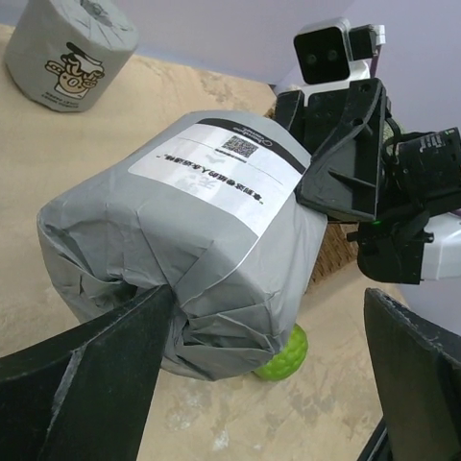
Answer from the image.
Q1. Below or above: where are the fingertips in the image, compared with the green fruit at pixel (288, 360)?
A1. above

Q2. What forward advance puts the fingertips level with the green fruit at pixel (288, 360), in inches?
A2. approx. 3.7 in

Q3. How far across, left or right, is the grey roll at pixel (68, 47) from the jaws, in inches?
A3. left: 8.7 in

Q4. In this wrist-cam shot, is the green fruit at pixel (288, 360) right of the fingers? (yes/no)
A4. yes

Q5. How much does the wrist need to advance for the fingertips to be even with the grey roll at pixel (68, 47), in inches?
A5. approx. 12.9 in

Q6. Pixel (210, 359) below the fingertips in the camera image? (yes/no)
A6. yes

